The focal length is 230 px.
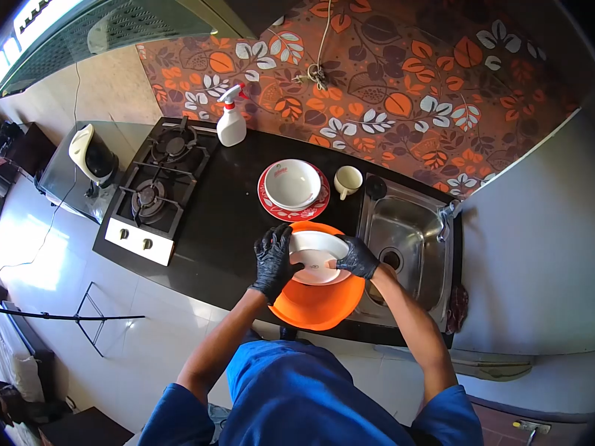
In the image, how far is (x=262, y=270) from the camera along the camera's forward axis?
47.8 cm

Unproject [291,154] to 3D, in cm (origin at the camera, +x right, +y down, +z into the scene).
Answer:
(-2.3, -27.3, 89.0)

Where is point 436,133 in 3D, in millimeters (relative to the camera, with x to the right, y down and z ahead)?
(435, -283, 582)

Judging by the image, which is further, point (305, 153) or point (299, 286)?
point (305, 153)

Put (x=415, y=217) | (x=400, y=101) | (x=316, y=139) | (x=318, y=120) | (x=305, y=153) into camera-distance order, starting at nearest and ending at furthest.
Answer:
(x=400, y=101), (x=318, y=120), (x=316, y=139), (x=305, y=153), (x=415, y=217)

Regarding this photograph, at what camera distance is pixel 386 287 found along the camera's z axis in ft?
1.46

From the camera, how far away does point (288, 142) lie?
0.84 m

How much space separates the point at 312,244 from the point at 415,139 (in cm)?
49.3

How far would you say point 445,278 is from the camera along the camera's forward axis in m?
0.67

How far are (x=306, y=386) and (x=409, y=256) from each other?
0.76 meters

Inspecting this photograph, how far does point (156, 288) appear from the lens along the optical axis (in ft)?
4.54

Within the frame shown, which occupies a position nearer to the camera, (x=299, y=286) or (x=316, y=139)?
(x=299, y=286)

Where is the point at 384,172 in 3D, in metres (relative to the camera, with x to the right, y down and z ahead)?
(0.334, -0.197, 0.828)

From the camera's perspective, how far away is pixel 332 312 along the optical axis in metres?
0.55

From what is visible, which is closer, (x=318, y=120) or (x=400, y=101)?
(x=400, y=101)

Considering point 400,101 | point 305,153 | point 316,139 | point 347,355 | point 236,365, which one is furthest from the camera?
point 347,355

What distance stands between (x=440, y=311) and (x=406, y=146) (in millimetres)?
572

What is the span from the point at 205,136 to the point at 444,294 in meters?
1.02

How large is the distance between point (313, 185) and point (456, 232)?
0.60 metres

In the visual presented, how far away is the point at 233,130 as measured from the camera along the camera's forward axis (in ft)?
2.33

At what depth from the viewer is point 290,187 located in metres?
0.68

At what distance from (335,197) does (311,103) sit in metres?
0.34

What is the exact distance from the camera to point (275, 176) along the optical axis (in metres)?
0.67
